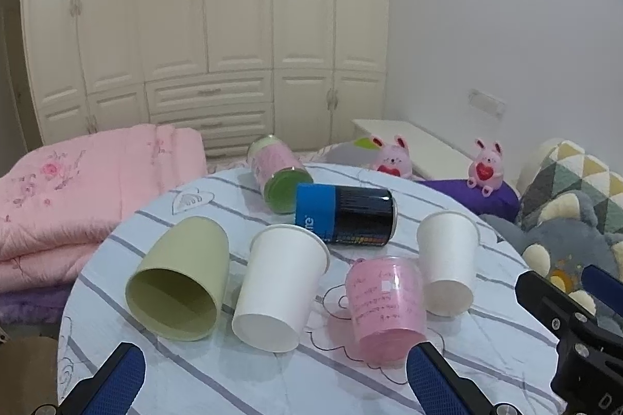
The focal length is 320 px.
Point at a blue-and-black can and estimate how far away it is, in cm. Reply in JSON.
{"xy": [345, 217], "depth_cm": 32.1}
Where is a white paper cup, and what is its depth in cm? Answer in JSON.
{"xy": [281, 289], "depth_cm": 22.8}
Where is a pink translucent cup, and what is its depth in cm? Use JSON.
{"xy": [386, 309], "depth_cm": 20.9}
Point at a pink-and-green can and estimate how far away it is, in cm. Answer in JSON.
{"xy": [278, 173], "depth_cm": 36.8}
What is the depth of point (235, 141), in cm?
194.9
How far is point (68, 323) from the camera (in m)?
0.26
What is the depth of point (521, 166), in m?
0.95
